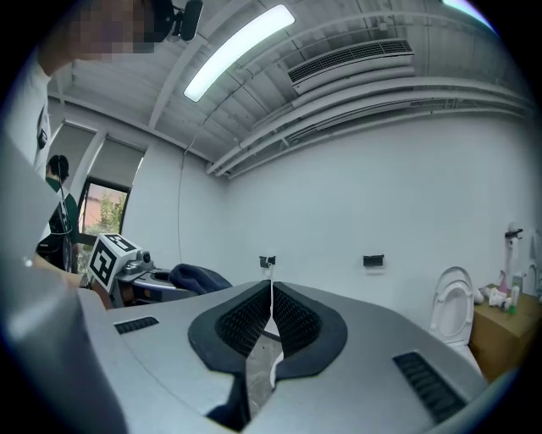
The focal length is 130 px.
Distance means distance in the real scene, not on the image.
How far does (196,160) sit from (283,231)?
190.6cm

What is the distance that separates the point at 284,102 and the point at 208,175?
66.45 inches

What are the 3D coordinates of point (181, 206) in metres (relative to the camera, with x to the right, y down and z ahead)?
(-1.356, -0.192, 1.669)

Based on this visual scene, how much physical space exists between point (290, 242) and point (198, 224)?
1445 mm

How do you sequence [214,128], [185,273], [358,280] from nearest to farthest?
[185,273], [358,280], [214,128]

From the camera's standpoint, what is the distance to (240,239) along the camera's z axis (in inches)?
75.15

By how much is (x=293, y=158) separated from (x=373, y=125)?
1.108m

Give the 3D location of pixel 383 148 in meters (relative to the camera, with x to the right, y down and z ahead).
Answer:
(1.181, -0.756, 1.016)

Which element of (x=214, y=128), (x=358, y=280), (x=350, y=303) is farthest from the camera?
(x=214, y=128)

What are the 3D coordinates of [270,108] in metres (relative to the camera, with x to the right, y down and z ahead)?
(-0.030, -1.452, 1.365)

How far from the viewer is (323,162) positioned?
4.571 feet

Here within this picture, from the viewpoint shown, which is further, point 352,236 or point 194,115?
point 194,115

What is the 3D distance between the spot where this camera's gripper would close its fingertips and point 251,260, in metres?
1.704

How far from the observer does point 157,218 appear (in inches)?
53.94

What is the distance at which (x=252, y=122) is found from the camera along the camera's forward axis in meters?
1.570

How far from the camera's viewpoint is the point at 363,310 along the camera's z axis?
2.21 inches

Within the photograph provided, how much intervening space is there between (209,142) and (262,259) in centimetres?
197.9

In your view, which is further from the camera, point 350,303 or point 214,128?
point 214,128

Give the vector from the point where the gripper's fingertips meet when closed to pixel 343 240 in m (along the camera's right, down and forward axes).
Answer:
(0.679, 0.147, 1.017)

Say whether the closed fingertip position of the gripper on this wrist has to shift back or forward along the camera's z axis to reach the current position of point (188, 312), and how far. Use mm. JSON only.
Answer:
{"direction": "back", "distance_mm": 52}

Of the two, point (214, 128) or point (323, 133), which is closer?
point (323, 133)

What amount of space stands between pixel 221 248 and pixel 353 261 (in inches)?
76.74

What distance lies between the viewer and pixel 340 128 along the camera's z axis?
1.259 m

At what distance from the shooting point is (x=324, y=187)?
1334mm

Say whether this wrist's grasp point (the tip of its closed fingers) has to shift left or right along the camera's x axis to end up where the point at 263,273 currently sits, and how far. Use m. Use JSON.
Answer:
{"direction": "left", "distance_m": 0.107}

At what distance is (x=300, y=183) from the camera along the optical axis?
1.520 meters

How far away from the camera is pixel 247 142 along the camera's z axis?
4.925 ft
